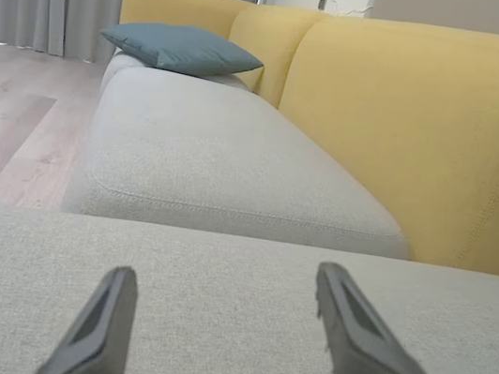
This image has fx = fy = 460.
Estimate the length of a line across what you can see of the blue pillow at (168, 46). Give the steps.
Actual size ≈ 65.5 cm
Opposite edges: (102, 34), (262, 64)
Size in the image = √((262 - 102)² + (64 - 34)²) = 163 px
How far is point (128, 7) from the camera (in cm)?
271.1
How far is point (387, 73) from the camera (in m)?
1.015
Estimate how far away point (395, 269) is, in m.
0.524
